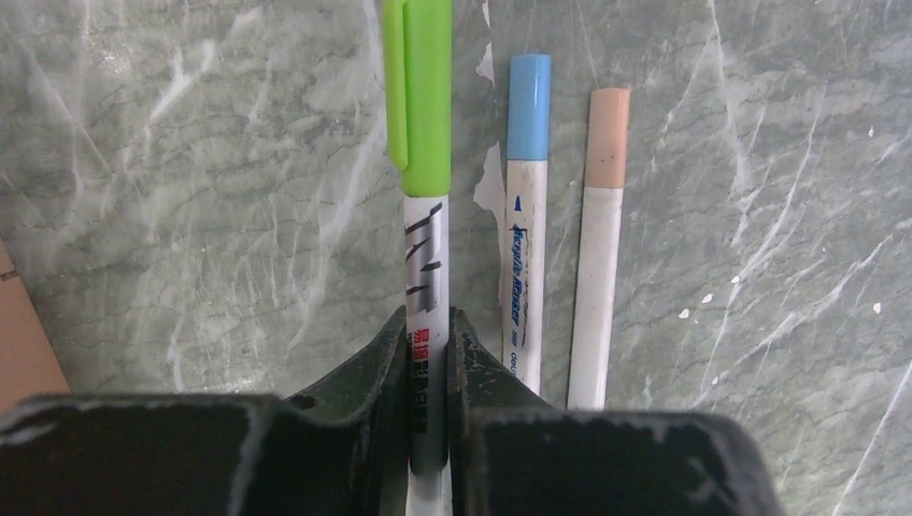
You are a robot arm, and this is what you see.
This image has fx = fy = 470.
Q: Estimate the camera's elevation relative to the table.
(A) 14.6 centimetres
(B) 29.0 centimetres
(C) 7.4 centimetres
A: A
